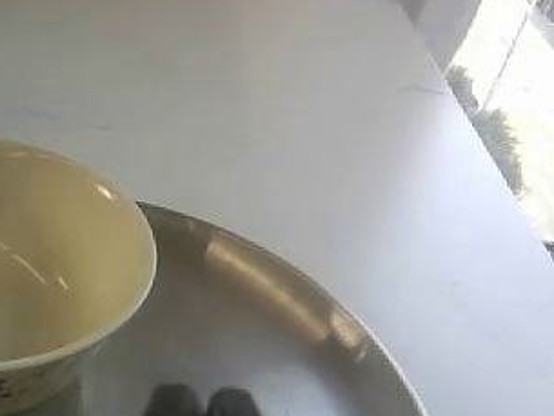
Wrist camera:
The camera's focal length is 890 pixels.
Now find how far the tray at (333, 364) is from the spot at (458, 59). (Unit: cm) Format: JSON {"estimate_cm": 51.9}
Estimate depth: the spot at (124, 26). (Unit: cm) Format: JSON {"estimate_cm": 61.2}
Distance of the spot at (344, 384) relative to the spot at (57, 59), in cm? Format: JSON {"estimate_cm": 30.3}
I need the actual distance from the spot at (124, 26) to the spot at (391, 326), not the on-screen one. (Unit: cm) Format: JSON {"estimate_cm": 31.6}
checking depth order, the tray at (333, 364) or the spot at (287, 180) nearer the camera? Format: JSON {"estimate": "tray at (333, 364)"}
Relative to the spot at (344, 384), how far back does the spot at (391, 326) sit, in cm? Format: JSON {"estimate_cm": 5.6}
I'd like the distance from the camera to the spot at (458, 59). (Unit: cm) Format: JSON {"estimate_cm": 81.6}
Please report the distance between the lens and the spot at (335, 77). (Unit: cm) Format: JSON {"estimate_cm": 62.0}
